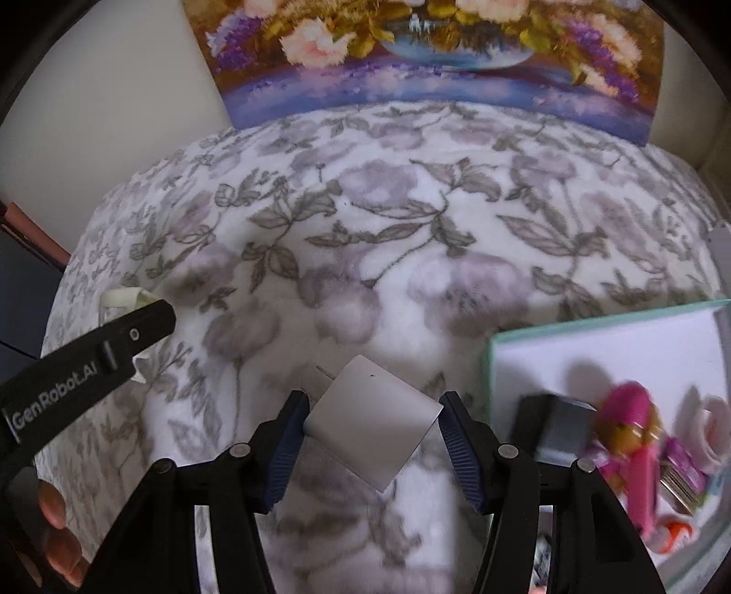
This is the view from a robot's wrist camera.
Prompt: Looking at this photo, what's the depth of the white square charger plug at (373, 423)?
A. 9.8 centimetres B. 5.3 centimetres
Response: A.

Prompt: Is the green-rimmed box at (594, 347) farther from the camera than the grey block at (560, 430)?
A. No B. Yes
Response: B.

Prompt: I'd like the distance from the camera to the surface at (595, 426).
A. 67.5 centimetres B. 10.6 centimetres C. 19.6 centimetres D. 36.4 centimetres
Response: B.

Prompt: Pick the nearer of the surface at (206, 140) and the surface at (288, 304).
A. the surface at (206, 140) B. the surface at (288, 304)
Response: B.

